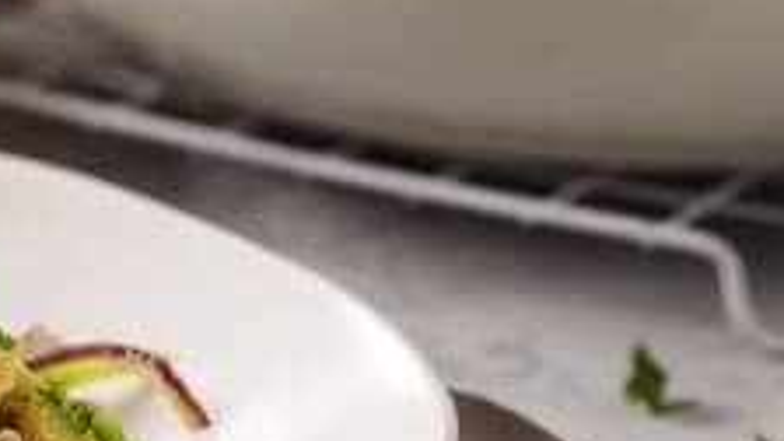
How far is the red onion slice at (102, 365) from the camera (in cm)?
95.6
